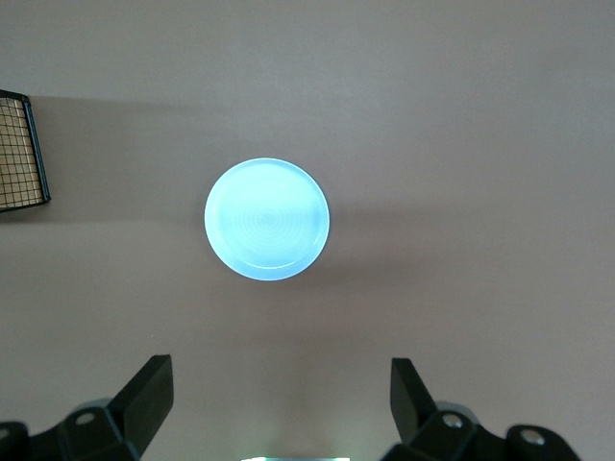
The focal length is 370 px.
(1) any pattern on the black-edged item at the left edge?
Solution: Yes, it has a grid of dark lines over a beige area.
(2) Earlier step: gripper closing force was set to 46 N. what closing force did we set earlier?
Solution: 46 N
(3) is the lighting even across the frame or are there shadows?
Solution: It's uneven, with soft shadows falling across the grey surface.
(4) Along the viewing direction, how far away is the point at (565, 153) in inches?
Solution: approximately 21.2 inches
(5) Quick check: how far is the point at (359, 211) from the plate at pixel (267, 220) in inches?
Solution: approximately 5.5 inches
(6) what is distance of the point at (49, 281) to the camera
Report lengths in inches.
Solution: approximately 23.5 inches
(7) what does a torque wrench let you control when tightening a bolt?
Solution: the torque applied
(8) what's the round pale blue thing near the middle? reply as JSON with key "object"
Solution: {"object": "plate or shallow disc"}
